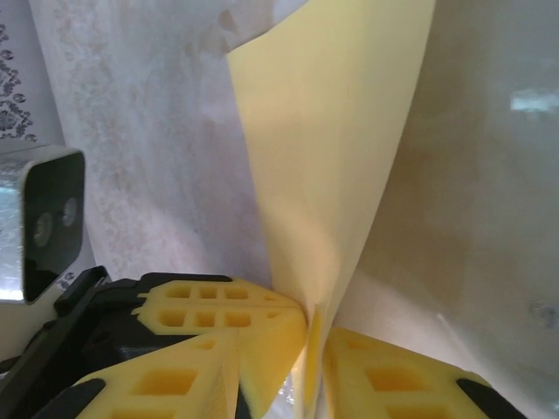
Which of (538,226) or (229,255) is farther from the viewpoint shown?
(229,255)

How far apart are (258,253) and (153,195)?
0.132 m

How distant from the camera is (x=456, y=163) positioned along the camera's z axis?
80mm

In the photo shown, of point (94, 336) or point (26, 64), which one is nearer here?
point (94, 336)

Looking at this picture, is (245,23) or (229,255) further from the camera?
(229,255)

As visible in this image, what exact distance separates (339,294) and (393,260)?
0.029m

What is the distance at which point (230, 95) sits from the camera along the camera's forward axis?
14.6cm

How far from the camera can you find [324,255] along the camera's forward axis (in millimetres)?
124

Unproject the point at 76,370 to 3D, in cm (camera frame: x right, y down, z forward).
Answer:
(-6.6, 5.1, 11.0)

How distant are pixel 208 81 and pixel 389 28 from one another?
3.76 inches

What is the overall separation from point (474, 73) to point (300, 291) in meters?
0.097

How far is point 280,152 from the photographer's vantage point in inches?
5.07

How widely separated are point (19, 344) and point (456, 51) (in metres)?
0.156

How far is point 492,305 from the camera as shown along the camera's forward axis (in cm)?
8.2

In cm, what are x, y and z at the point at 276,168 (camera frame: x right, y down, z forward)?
(-0.1, -1.7, 13.3)

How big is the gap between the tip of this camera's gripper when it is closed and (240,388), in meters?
0.026

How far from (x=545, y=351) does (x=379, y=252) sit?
0.148 ft

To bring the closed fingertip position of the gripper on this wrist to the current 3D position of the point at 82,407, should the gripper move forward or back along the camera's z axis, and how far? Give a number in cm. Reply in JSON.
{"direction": "back", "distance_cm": 3.7}

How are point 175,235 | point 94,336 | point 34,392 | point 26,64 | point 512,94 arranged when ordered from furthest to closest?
point 26,64, point 175,235, point 94,336, point 34,392, point 512,94

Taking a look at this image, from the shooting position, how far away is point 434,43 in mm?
77

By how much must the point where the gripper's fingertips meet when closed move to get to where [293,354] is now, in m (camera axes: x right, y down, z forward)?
(0.005, 0.017, 0.033)

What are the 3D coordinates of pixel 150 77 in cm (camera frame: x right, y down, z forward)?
(-7.8, -8.2, 20.6)

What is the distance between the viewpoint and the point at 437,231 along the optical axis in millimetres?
88

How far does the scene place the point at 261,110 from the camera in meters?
0.131

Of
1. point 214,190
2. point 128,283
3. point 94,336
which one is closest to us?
point 94,336

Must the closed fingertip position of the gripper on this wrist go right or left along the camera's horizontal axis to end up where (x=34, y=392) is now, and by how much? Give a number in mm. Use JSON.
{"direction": "left", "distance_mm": 68}

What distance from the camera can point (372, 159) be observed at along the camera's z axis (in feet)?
0.323
